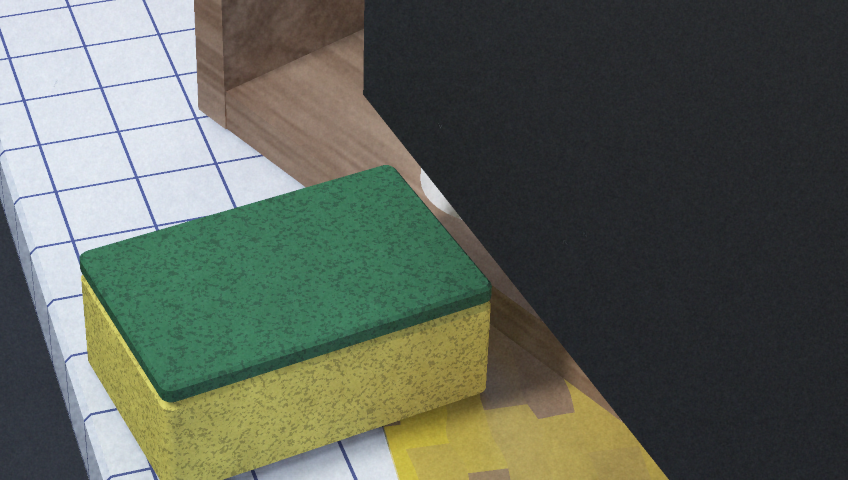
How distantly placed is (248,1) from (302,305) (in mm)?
146

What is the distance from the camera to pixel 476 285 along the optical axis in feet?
2.091

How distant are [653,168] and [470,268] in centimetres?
22.9

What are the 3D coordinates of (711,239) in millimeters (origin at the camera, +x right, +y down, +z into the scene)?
(50, 0, 404)

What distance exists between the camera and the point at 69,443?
5.917 feet

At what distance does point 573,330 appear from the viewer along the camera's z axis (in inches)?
18.42

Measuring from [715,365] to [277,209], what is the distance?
26.6 cm

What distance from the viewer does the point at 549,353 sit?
2.197 ft

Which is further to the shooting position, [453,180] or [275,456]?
[275,456]

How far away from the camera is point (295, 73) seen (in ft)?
2.498

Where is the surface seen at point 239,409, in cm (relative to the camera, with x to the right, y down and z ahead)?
(-4.9, 4.5, 61.8)

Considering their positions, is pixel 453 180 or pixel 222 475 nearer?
pixel 453 180

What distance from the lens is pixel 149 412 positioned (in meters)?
0.620

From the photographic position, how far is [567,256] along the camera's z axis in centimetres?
46.1

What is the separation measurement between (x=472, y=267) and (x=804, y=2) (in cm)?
29.4

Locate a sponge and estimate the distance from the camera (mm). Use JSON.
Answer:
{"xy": [284, 325], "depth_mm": 622}

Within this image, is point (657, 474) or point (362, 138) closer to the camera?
point (657, 474)

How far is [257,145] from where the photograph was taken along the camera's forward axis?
0.750 m
